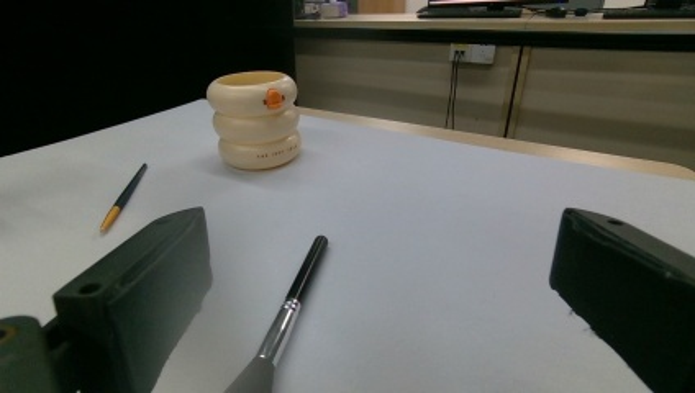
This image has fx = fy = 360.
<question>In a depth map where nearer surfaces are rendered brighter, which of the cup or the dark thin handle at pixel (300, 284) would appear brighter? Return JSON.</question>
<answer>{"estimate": "the dark thin handle"}</answer>
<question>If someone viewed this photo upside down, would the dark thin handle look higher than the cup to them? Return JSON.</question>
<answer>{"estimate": "yes"}</answer>
